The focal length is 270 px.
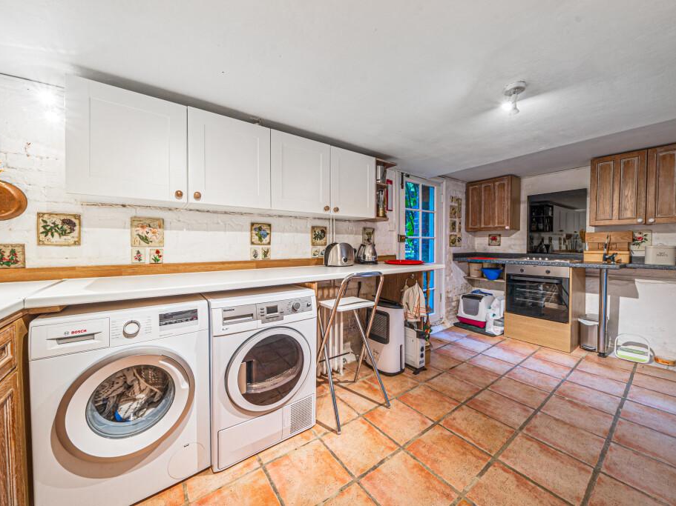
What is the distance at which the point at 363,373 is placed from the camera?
101 inches

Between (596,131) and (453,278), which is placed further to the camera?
(453,278)

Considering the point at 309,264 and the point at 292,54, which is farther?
the point at 309,264

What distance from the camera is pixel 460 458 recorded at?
5.16 ft

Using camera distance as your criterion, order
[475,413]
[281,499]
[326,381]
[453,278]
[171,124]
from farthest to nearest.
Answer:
1. [453,278]
2. [326,381]
3. [475,413]
4. [171,124]
5. [281,499]

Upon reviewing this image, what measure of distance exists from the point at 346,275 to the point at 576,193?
349 cm

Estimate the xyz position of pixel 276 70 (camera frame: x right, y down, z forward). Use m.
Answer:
(-0.35, -1.02, 1.51)

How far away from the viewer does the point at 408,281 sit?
2.80 m

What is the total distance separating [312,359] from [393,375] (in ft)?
3.58

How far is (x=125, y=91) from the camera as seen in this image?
1.53 meters

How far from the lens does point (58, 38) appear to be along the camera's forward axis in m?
1.24

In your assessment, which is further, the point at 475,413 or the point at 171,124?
the point at 475,413

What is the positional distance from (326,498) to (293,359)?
0.71 metres

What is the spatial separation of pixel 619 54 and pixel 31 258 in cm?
336

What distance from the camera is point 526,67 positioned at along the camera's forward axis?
1.48 m

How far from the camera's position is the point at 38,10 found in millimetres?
1092

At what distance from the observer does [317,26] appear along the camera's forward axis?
1207 mm

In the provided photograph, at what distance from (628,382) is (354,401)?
8.22 ft

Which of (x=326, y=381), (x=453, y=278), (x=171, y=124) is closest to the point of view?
(x=171, y=124)

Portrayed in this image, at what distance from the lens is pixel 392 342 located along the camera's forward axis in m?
2.51

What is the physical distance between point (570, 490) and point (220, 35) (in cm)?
281

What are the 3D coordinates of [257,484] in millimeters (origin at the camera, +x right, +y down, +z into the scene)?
(-417, 1199, 1400)

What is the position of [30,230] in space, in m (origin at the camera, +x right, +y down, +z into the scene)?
(-1.79, -0.13, 1.56)
